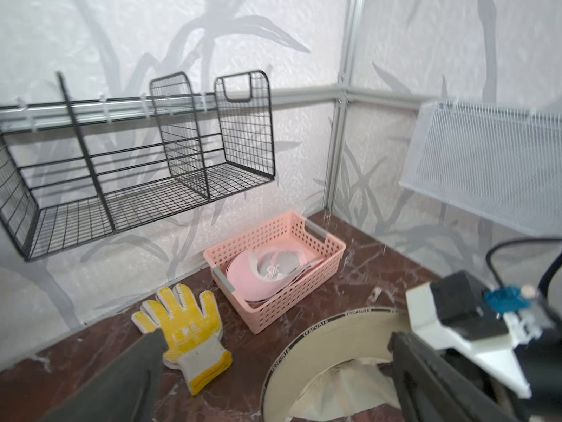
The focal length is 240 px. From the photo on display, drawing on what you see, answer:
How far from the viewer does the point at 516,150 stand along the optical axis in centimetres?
49.7

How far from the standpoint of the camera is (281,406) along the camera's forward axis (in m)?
0.229

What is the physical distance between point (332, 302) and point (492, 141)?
0.480 meters

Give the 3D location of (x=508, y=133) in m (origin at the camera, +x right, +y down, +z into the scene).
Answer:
(0.466, -0.150, 0.494)

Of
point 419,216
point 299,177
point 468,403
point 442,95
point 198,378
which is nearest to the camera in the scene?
point 468,403

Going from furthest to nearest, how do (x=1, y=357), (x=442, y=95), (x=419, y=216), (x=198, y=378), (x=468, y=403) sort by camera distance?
(x=419, y=216) → (x=442, y=95) → (x=1, y=357) → (x=198, y=378) → (x=468, y=403)

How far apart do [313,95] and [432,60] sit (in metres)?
0.291

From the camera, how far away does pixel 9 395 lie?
38.3cm

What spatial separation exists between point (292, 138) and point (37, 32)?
551 mm

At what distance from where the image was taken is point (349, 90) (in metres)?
0.729

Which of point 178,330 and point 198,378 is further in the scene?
point 178,330

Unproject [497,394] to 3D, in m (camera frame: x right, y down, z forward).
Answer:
(0.158, 0.125, 0.176)

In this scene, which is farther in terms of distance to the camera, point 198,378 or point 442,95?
point 442,95

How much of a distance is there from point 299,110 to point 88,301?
0.682 m

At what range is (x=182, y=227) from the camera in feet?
1.921

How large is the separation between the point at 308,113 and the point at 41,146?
0.612 m

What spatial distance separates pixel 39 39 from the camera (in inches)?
12.91

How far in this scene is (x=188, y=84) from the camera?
0.287m

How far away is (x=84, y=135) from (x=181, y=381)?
0.429 meters

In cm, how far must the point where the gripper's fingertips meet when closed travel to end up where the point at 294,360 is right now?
16.3

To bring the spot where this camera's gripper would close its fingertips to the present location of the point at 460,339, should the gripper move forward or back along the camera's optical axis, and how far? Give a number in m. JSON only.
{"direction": "forward", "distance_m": 0.063}

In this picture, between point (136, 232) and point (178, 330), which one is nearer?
point (178, 330)

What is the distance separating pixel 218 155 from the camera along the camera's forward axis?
0.552 metres

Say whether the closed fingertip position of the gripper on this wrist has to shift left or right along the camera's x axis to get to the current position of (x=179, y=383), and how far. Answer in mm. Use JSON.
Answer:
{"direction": "left", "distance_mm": 174}

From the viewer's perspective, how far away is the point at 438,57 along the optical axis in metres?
0.566

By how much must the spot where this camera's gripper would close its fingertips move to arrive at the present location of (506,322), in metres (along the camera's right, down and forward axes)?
(0.147, 0.017, 0.061)

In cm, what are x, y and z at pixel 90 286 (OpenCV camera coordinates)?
(-40.3, 14.8, 49.3)
